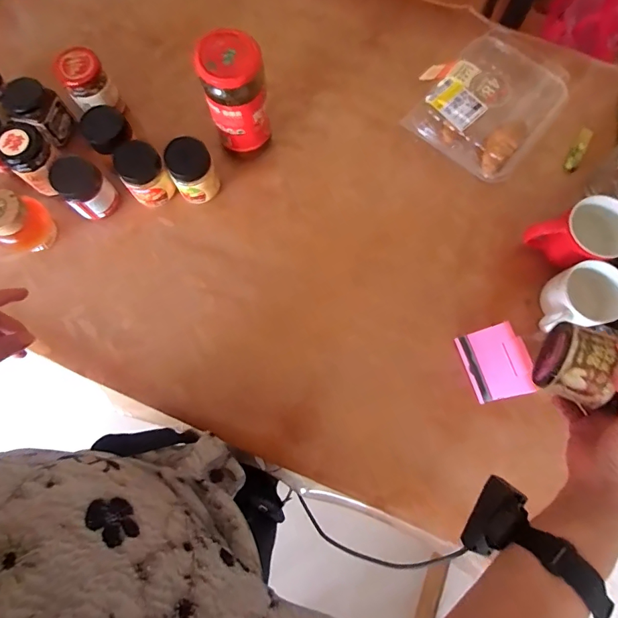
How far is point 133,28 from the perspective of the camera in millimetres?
714

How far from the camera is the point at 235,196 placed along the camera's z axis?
0.652 m

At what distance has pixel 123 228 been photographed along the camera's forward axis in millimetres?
653

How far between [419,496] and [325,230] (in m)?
0.412

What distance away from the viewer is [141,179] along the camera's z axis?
1.915 feet

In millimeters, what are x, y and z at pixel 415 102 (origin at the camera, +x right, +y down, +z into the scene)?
(173, -336, 662)

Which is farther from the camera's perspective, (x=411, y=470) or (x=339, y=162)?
(x=339, y=162)

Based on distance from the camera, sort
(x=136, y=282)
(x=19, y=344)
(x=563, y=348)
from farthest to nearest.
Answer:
(x=136, y=282) > (x=19, y=344) > (x=563, y=348)

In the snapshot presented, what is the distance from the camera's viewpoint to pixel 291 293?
24.04 inches

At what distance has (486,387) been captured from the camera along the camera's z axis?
57.9cm

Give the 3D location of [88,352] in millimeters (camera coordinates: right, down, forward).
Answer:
(-328, 64, 604)

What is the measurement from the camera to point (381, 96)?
68.1 centimetres

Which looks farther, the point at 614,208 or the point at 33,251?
the point at 33,251

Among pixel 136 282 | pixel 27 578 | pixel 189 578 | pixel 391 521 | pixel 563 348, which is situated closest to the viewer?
pixel 27 578

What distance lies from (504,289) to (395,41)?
0.462 m

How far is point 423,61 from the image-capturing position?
0.690 m

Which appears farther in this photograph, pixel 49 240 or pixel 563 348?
pixel 49 240

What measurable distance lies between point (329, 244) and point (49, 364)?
451 mm

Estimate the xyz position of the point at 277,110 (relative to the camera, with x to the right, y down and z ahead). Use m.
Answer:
(-0.054, -0.338, 0.694)

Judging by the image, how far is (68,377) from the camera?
0.594 meters

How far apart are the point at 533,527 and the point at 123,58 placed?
87.4cm

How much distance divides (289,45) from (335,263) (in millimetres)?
426

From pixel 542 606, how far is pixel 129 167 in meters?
0.667
